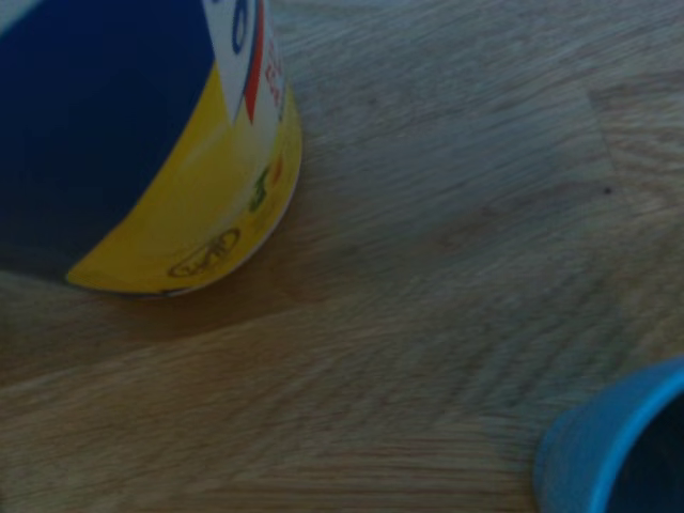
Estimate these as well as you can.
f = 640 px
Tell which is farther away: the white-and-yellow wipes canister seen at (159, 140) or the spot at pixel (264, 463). spot at pixel (264, 463)
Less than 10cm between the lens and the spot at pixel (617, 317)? Nope.
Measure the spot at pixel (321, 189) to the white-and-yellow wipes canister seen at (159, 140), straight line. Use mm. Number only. 114
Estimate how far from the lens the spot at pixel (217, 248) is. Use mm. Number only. 188
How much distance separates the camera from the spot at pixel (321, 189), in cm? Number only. 23.3
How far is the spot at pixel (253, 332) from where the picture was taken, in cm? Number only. 22.5
